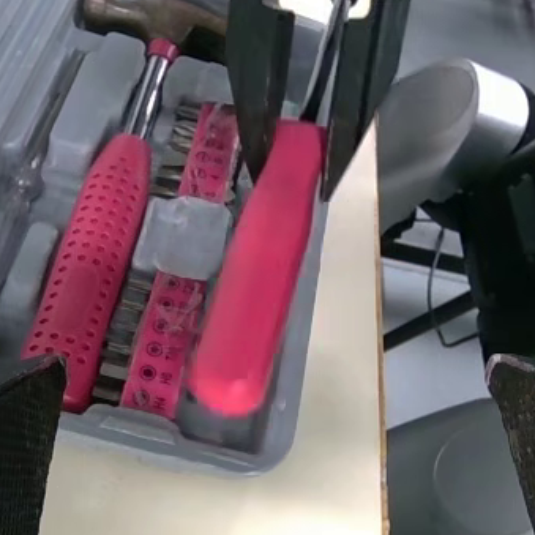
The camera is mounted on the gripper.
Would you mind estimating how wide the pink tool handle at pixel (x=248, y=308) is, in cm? 1.9 cm
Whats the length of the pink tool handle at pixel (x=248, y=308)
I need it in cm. 8.3 cm
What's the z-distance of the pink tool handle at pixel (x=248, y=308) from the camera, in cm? 15.4 cm
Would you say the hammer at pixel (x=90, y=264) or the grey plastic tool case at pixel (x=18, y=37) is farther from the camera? The grey plastic tool case
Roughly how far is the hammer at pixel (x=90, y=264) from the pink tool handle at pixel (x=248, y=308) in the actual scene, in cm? 6.0 cm
